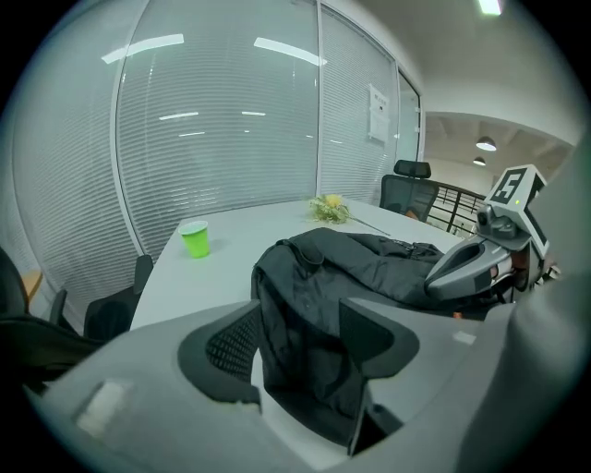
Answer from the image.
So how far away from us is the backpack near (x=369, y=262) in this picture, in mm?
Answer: 223mm
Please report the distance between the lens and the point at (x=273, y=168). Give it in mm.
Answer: 734mm
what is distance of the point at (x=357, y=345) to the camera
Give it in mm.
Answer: 63mm
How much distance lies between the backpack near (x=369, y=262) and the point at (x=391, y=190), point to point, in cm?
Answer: 124.8cm
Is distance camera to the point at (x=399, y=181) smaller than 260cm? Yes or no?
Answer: yes
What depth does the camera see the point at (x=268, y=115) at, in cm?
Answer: 59.8cm
